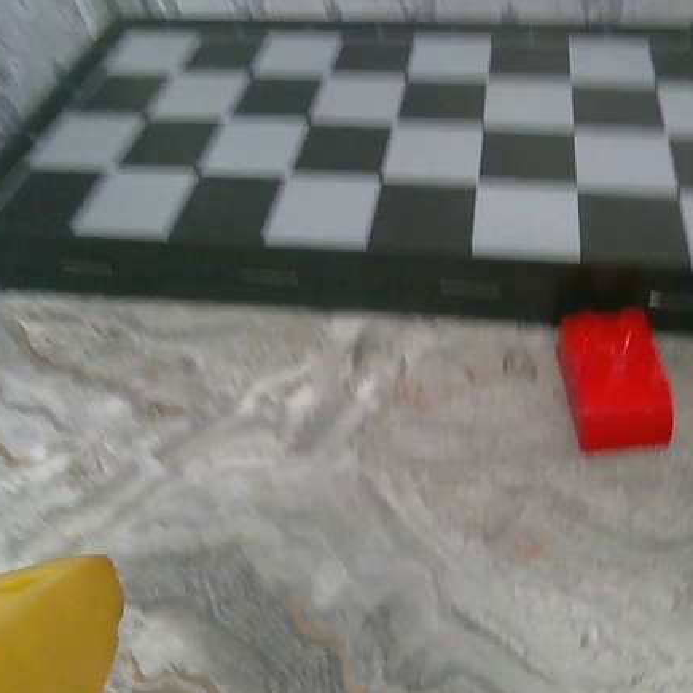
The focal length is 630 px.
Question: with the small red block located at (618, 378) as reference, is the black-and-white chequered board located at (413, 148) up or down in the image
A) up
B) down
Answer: A

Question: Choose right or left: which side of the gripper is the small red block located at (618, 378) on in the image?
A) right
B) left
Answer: A

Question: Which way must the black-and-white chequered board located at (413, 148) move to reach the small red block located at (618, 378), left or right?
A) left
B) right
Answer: B

